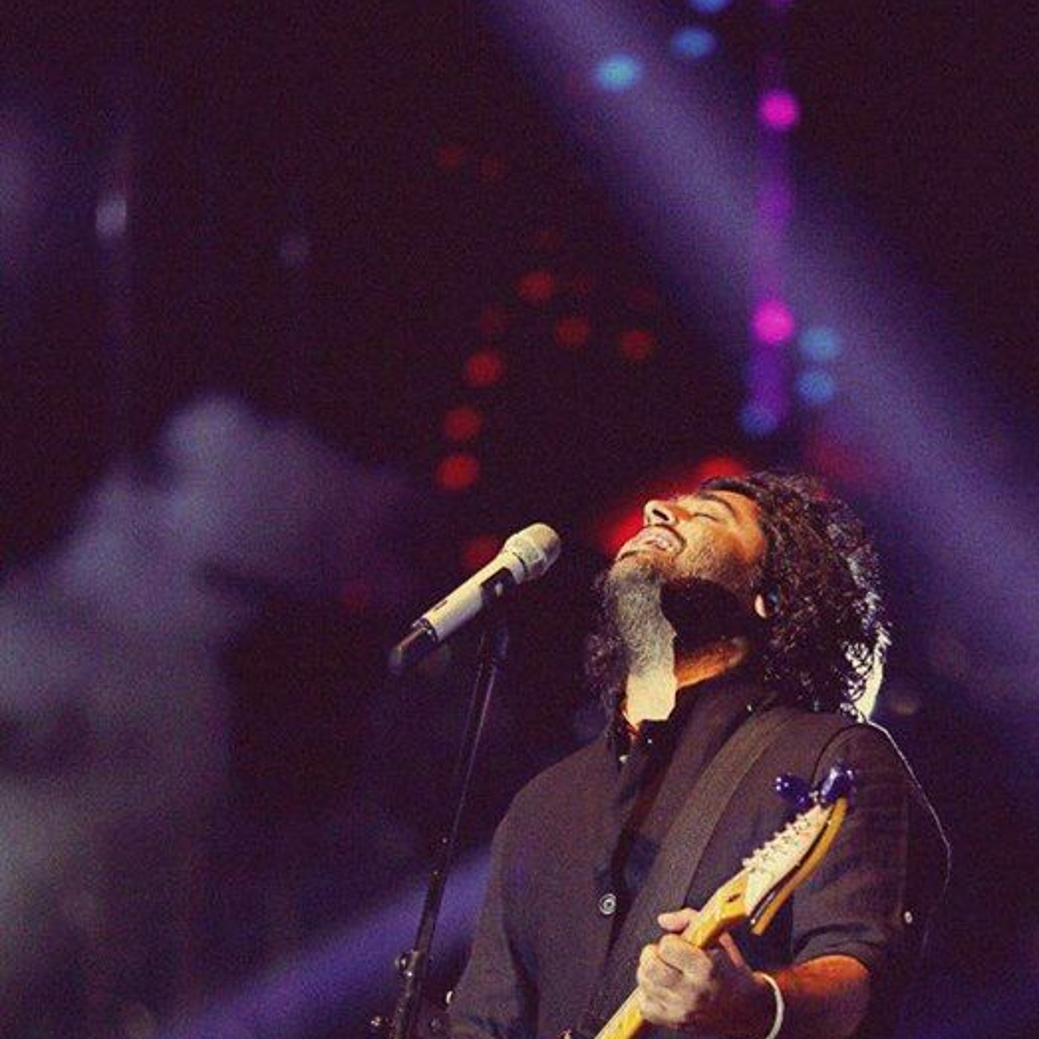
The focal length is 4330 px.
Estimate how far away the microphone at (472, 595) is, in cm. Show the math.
Opposite edges: (398, 671), (555, 531)
True size across the view ≈ 26.2 cm
Size in pixels = √((555 − 398)² + (671 − 531)²) = 210 px
Distance from the camera = focal length × true size ÷ size in pixels = 4330 × 26.2 ÷ 210 = 540.2 cm
